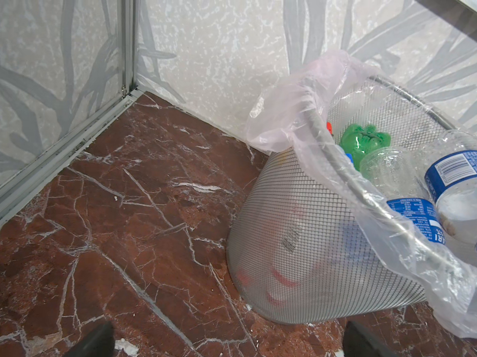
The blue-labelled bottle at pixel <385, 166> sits 27.9 cm from the gripper's fingertips.
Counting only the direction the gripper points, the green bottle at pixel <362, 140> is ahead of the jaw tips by 25.5 cm.
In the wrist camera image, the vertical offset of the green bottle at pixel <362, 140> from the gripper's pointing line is 2.0 cm up.
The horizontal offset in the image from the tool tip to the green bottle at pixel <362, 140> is 18.9 cm to the right.
